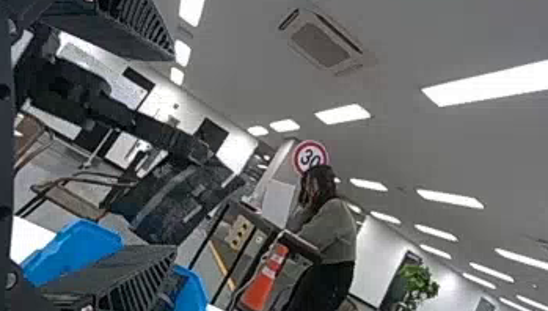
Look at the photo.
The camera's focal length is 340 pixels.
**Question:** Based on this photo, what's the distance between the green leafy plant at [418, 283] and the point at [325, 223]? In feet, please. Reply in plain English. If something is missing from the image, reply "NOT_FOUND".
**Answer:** Approximately 18.5 feet.

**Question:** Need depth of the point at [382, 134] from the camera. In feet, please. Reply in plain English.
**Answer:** I'd estimate 14.4 feet.

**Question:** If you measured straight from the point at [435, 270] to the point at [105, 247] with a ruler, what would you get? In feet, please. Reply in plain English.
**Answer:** Close to 24.9 feet.

